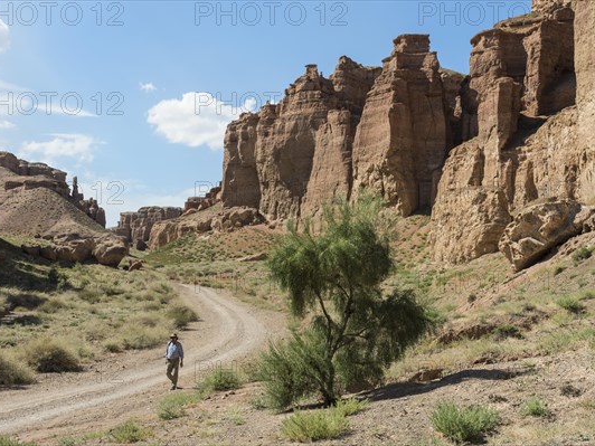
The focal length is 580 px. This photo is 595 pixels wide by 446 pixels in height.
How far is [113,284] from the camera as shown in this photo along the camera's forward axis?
1664 inches

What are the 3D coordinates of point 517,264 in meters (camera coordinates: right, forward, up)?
(9.35, 24.39, -1.76)

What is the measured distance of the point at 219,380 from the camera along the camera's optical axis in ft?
55.4

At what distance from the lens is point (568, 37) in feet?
158

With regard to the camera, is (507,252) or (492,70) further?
(492,70)

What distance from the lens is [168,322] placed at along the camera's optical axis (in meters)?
30.0

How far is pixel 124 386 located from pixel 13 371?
3322 millimetres

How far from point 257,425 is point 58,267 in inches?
1588

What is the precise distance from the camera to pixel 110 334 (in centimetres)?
2580

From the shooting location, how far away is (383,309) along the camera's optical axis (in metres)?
13.2

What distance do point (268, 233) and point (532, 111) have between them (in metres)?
34.5

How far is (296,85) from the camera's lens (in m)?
72.8

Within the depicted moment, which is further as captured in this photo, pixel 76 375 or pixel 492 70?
pixel 492 70

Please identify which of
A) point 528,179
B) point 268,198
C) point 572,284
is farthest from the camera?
point 268,198

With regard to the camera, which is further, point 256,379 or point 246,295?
point 246,295

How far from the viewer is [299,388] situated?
12844 mm

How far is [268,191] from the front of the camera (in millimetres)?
74861

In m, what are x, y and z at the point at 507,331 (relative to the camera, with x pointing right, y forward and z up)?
(5.58, 15.26, -2.89)

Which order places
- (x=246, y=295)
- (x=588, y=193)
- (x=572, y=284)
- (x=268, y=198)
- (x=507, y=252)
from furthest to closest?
(x=268, y=198), (x=246, y=295), (x=588, y=193), (x=507, y=252), (x=572, y=284)

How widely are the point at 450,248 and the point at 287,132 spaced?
4137 centimetres

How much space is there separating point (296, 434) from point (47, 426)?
24.3 feet

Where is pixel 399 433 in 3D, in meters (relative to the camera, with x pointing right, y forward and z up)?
(1.54, 8.63, -3.16)

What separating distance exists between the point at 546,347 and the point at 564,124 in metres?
27.3
